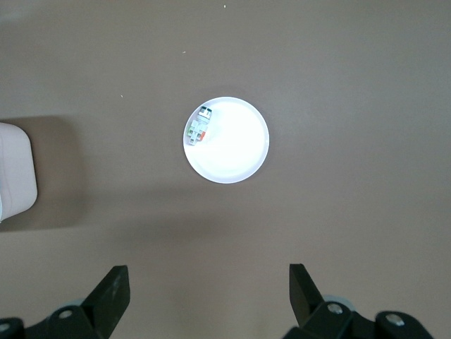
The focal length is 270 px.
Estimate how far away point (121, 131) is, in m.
0.606
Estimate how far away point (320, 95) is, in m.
0.585
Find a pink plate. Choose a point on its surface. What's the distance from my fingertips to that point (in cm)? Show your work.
Where the fingertips would meet: at (209, 270), depth: about 16.4 cm
Pink plate: at (235, 152), depth: about 59.9 cm
Forward = object depth - fingertip depth = 59.9 - 16.4 = 43.5 cm
Right of the fingertips: about 3.0 cm
Down from the fingertips: about -10.0 cm
Total distance = sqrt(forward^2 + right^2 + down^2) = sqrt(43.5^2 + 3.0^2 + (-10.0)^2) = 44.7 cm
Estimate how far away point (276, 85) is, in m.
0.587
